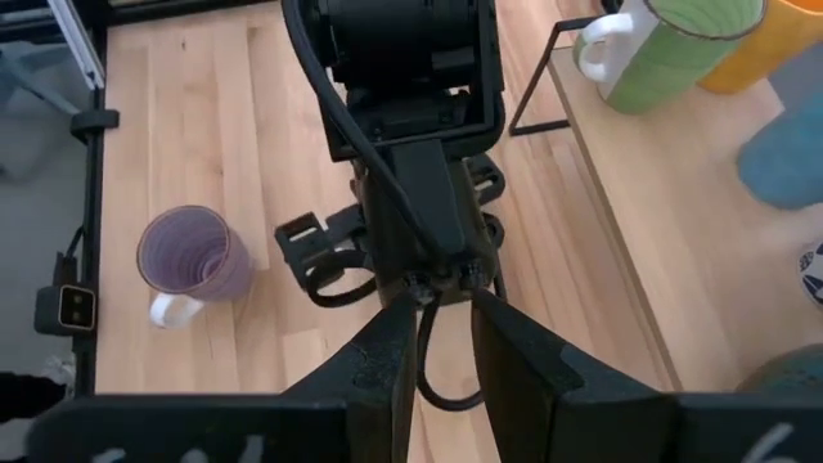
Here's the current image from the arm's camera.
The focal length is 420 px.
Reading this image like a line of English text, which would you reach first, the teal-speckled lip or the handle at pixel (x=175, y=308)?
The handle.

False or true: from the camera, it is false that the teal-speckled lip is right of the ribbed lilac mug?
False.

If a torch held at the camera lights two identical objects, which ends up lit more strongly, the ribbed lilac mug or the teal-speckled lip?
The teal-speckled lip.

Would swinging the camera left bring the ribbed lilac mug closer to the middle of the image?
Yes.

